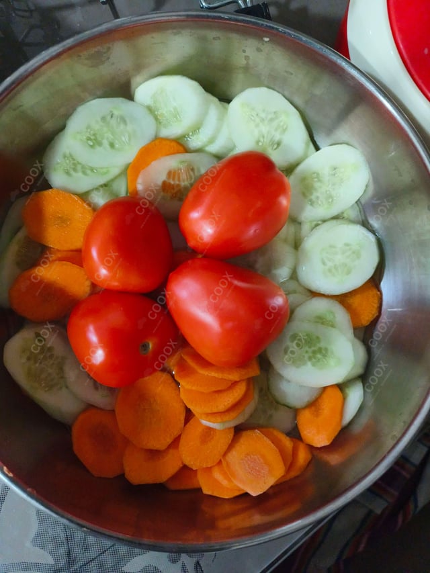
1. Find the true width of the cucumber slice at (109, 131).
approx. 4.0 centimeters
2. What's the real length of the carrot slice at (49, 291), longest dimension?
approx. 4.6 centimeters
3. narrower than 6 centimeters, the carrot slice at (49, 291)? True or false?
true
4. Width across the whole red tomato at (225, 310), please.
approx. 5.0 centimeters
